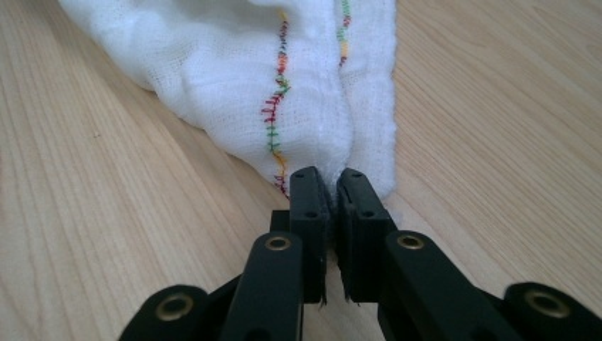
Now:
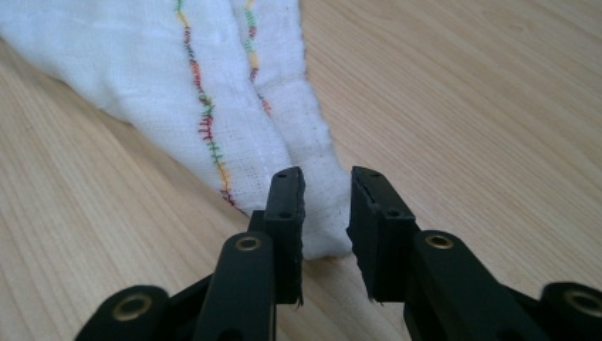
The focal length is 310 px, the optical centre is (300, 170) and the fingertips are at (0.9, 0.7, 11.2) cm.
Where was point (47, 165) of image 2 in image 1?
[113, 179]
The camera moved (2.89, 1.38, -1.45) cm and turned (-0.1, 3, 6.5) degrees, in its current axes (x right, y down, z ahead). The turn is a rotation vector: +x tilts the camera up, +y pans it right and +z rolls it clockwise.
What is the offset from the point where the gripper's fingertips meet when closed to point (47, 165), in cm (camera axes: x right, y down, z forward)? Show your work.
In image 1: (113, 179)
Lens distortion: small
With the camera's turn undone = (113, 179) rotated by (0.1, -3, -6.5) degrees = (92, 202)
Disparity in x = 92 − 47 = 45 px
Pixels from centre = 92 − 300 = -208 px
Depth = (focal length × move right − pixels from centre × move ahead) / disparity = (310 × 2.89 − (-208) × (-1.45)) / 45 = (895.9 − 301.6) / 45 = 594.3 / 45 = 13.2 cm
Right of the camera = (x − centre x) × depth / focal length = (47 − 300) × 13.2 / 310 = -10.8 cm
Down from the camera = (y − centre y) × depth / focal length = (165 − 170) × 13.2 / 310 = -0.2 cm
From the fingertips = (right, down, depth) − fingertips = (-10.8, -0.2, 13.2) − (0.9, 0.7, 11.2) = (-11.7, -0.9, 2.0) cm
Between the fingers? no
